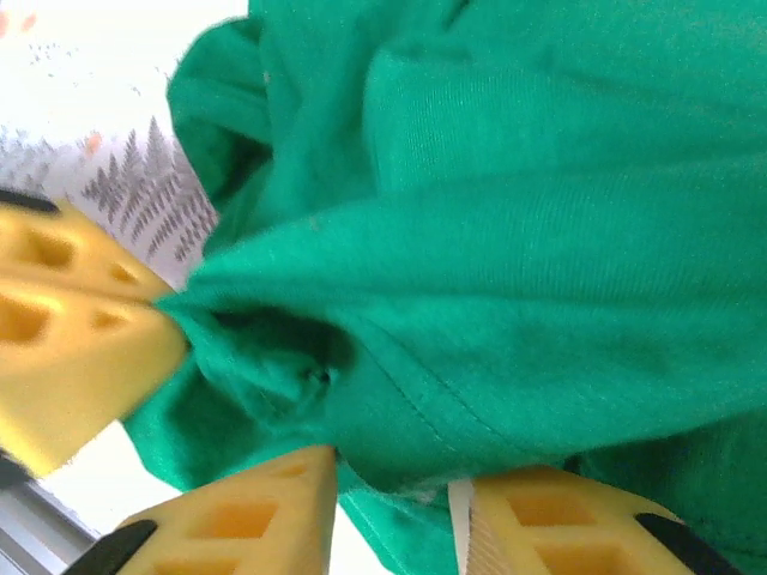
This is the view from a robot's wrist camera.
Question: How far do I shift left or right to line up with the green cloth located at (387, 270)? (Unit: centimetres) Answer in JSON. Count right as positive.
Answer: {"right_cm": -0.1}

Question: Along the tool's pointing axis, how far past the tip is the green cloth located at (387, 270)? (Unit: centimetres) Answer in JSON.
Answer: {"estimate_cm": 0.6}

